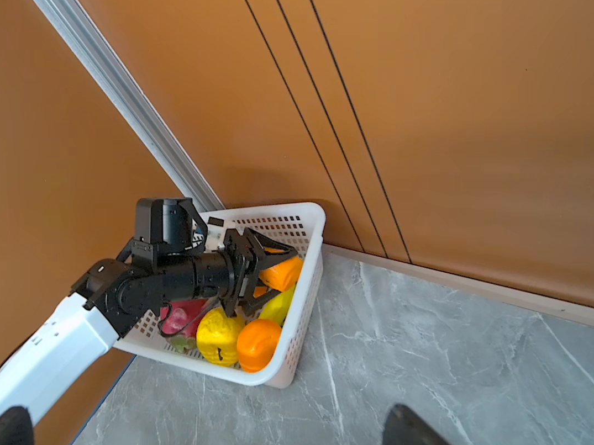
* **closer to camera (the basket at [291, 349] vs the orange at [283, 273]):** basket
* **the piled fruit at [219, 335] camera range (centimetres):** 52.4
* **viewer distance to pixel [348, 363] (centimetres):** 51.5
